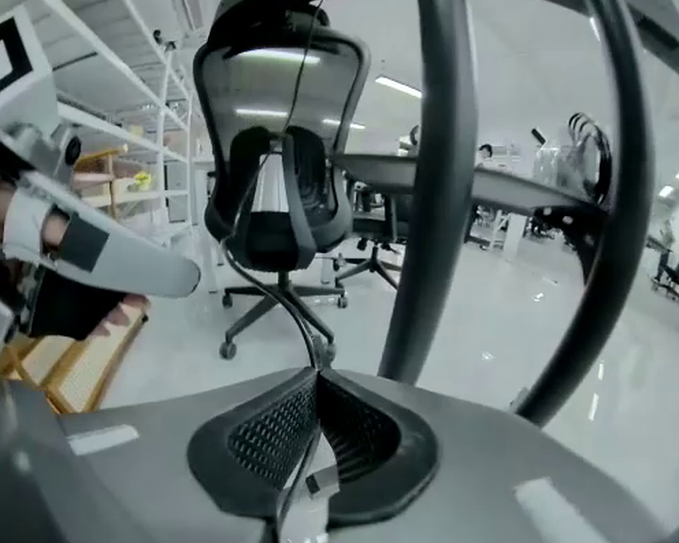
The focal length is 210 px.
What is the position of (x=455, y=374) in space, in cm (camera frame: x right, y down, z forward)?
(46.3, 40.7, 73.6)

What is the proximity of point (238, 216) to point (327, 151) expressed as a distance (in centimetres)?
33.0

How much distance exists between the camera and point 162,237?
169.9cm

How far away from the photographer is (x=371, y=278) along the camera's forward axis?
147.3 cm

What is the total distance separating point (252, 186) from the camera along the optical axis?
51.7cm

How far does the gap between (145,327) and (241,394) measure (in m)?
1.106

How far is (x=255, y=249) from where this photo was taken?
1.898ft

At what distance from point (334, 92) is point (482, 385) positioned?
1118mm

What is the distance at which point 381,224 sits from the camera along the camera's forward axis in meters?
1.102

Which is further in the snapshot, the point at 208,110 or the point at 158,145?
the point at 158,145

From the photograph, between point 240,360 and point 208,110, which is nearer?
point 208,110

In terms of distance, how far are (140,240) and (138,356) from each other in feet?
3.043

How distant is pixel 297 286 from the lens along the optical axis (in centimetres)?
99.5

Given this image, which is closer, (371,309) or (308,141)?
(308,141)

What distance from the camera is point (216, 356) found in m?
0.688

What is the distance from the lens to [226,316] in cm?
91.4

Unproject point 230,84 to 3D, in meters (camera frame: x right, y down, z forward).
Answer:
(-0.299, -0.534, 0.415)

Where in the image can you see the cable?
(303,327)
